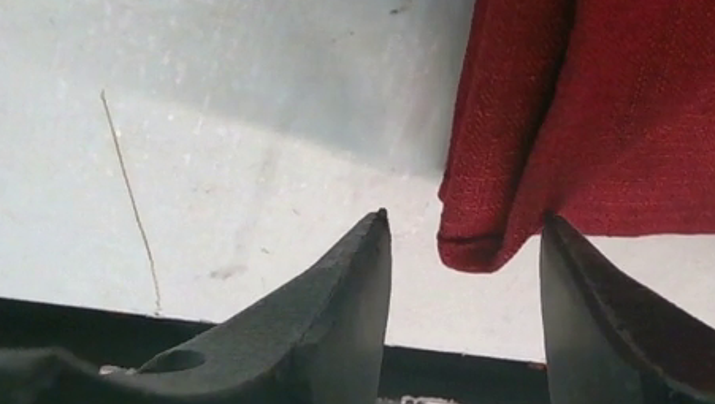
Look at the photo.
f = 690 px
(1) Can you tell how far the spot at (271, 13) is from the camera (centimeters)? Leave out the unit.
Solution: 13
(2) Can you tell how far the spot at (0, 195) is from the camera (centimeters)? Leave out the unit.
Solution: 16
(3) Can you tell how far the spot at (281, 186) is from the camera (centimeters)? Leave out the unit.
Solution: 17
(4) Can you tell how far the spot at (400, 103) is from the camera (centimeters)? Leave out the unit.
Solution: 15
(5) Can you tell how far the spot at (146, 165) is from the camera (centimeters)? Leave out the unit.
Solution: 16
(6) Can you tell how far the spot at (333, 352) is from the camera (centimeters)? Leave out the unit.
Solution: 9
